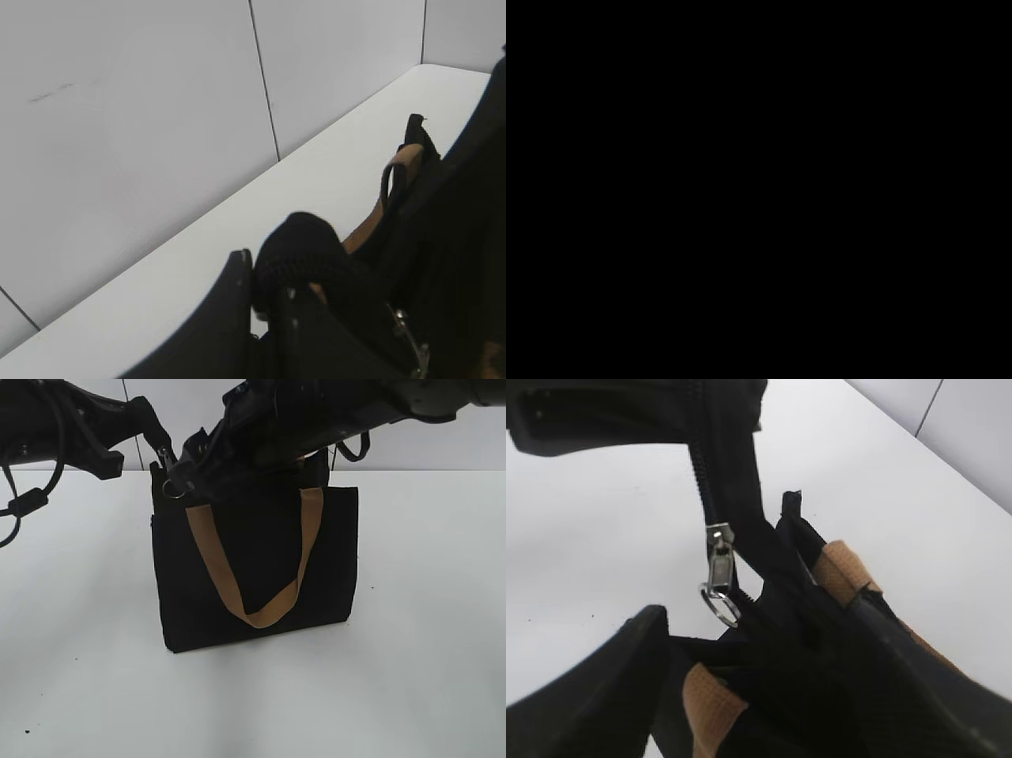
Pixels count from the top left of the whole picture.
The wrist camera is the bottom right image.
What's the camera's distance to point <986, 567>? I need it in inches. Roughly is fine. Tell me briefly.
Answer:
The camera sees point <986, 567> at a depth of 16 in.
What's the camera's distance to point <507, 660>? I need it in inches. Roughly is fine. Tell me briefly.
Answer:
The camera sees point <507, 660> at a depth of 13 in.
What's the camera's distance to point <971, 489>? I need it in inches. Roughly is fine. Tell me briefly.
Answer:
The camera sees point <971, 489> at a depth of 19 in.
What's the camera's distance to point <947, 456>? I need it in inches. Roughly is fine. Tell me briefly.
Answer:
The camera sees point <947, 456> at a depth of 21 in.
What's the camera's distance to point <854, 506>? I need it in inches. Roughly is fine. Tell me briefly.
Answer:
The camera sees point <854, 506> at a depth of 18 in.
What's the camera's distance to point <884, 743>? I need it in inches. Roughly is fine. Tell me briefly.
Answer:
The camera sees point <884, 743> at a depth of 4 in.
